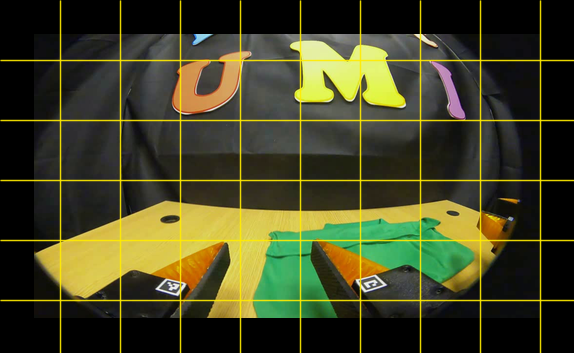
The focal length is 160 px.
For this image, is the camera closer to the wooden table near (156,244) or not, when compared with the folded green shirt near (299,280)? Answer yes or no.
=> no
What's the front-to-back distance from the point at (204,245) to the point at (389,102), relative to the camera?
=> approx. 10.1cm
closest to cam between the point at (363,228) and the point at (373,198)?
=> the point at (363,228)
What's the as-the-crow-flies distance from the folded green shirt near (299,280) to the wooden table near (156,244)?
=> approx. 28.3cm
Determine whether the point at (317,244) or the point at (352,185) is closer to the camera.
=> the point at (317,244)
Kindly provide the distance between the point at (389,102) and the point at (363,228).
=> approx. 40.3cm
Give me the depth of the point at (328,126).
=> approx. 38.7cm
